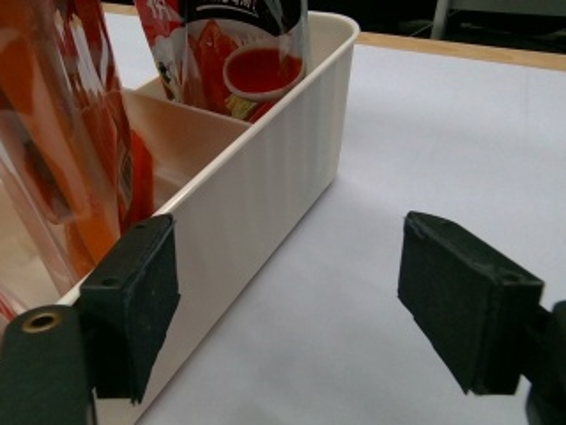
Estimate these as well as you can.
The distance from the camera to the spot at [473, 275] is 7.3 cm.
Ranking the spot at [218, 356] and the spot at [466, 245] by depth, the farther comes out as the spot at [218, 356].
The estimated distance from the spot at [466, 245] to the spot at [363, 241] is 13.4 cm.
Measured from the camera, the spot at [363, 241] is 21.5 cm away.
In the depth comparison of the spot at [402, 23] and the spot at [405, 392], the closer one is the spot at [405, 392].
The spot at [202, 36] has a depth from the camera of 19.0 cm.
